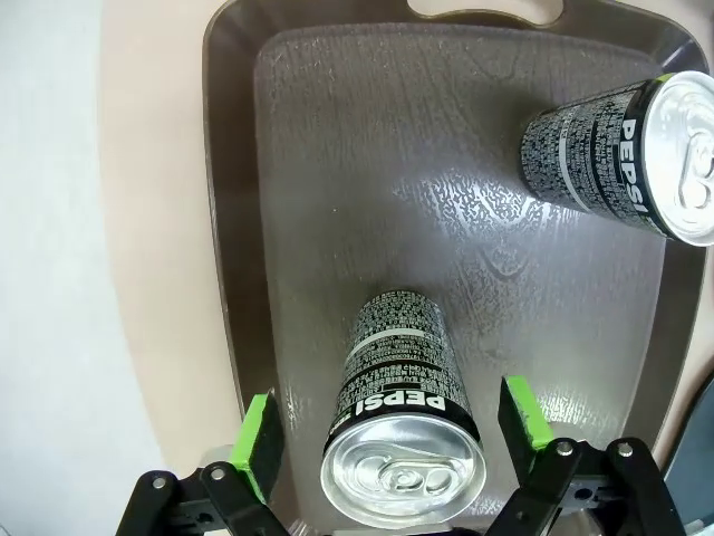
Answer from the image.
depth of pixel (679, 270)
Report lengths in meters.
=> Looks like 0.201m.
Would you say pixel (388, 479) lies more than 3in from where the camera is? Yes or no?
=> yes
